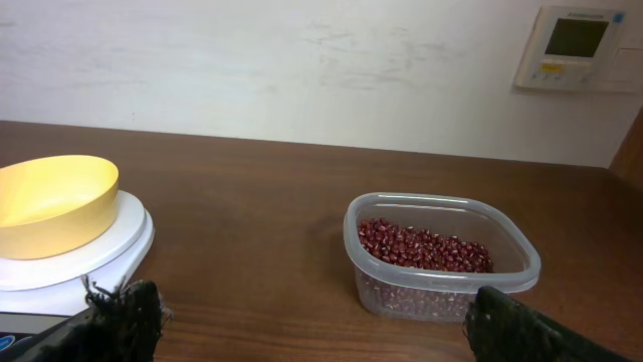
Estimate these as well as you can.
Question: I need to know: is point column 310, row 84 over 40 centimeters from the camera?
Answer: Yes

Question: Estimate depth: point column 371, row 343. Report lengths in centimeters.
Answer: 27.3 centimeters

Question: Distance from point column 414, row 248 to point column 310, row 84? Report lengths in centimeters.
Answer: 36.9 centimeters

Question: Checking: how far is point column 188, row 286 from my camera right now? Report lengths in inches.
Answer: 12.3 inches

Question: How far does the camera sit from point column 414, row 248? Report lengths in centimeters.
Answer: 31.5 centimeters

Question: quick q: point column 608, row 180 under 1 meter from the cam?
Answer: Yes

